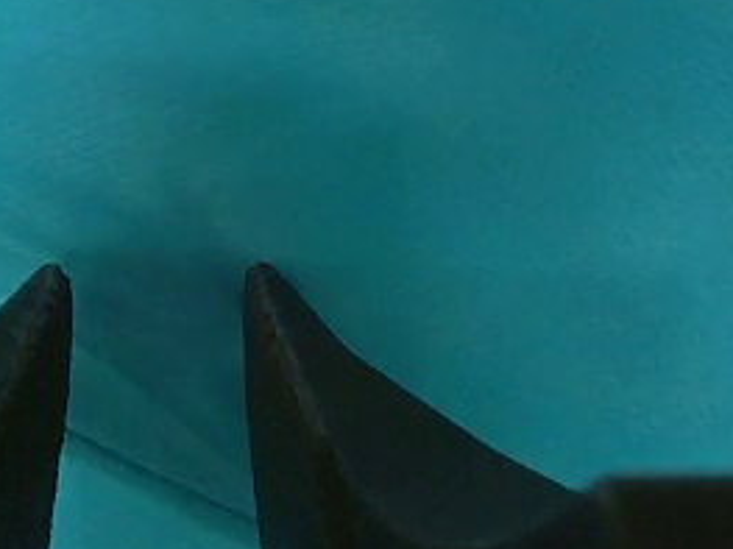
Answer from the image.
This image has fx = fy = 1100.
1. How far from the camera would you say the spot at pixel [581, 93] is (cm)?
13.7 cm
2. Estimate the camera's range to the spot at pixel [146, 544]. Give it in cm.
16.9 cm
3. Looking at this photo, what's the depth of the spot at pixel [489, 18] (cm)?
13.5 cm
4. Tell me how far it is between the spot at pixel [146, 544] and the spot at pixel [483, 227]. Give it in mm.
72 mm
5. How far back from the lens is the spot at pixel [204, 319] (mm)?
153 mm
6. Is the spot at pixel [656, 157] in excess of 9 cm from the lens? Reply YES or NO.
YES
